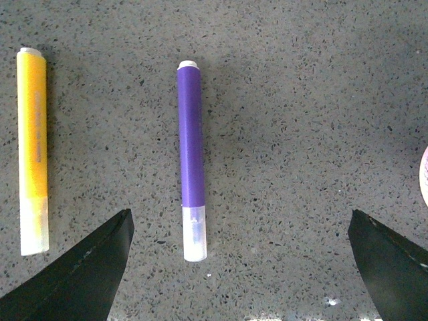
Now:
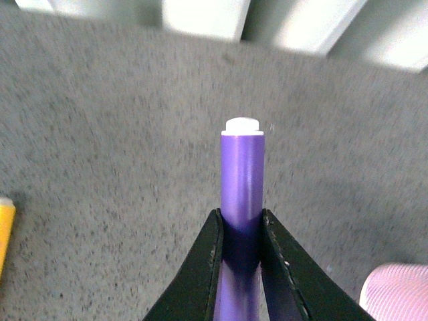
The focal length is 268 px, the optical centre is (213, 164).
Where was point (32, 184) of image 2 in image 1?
[58, 36]
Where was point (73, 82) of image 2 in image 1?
out of view
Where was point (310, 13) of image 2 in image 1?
out of view
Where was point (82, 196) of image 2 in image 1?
[113, 49]
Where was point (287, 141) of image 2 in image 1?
out of view
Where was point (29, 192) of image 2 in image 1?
[57, 46]
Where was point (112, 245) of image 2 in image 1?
[150, 100]
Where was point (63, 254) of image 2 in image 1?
[102, 109]
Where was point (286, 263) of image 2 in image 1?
on the gripper
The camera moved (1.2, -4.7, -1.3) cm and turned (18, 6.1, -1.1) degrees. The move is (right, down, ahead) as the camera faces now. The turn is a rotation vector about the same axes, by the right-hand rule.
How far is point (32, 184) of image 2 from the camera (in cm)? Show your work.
In image 1: (58, 36)
Lens distortion: small
With the camera's turn undone = (58, 36) rotated by (-18, -6.1, 1.1) degrees = (36, 121)
Disparity in y = 121 - 184 = -63 px
Pixels from centre = 121 - 164 = -43 px
Depth = (focal length * move down - pixels from centre * move ahead) / disparity = (268 * (-4.7) - (-43) * (-1.3)) / (-63) = (-1259.6 - 55.9) / (-63) = -1315.5 / (-63) = 20.9 cm
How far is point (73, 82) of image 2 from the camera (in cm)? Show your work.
In image 1: out of view, so can't triangulate
Depth ~ 24.1 cm
